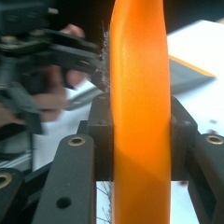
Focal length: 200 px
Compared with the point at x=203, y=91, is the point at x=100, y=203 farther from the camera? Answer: No.
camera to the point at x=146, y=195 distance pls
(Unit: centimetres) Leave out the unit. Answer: 7.7
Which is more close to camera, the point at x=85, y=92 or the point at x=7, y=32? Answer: point at x=7, y=32
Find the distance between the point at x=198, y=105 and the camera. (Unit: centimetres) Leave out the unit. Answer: 30.3
